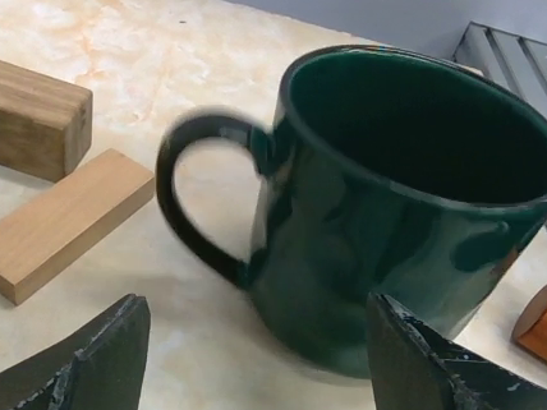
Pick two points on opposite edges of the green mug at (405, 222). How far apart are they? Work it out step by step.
Actual size ~ 8.4 cm
Edges: (279, 94), (483, 301)
Size in pixels = sqrt((483 - 279)**2 + (301 - 94)**2) = 291 px
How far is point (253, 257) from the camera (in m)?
0.186
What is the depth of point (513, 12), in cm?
44.1
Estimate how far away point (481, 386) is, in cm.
8.4
